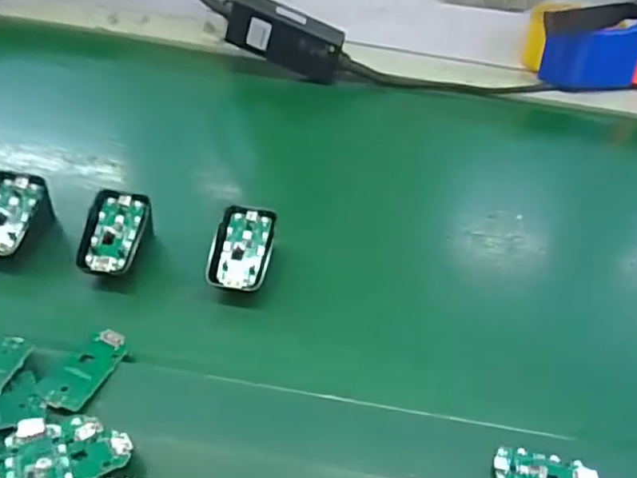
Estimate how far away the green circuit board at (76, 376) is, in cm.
40.8
